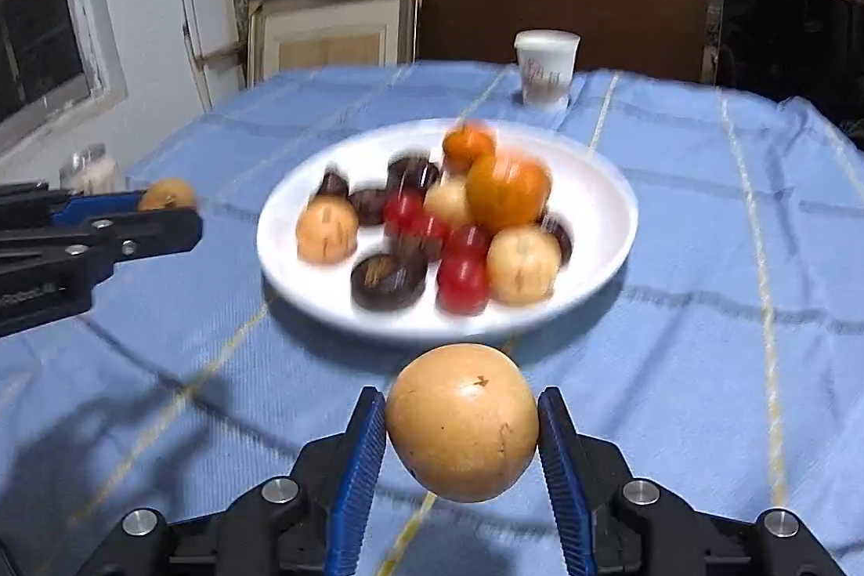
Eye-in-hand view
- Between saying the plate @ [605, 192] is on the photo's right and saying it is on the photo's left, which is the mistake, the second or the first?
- the second
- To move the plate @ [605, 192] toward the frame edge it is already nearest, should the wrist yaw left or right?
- left
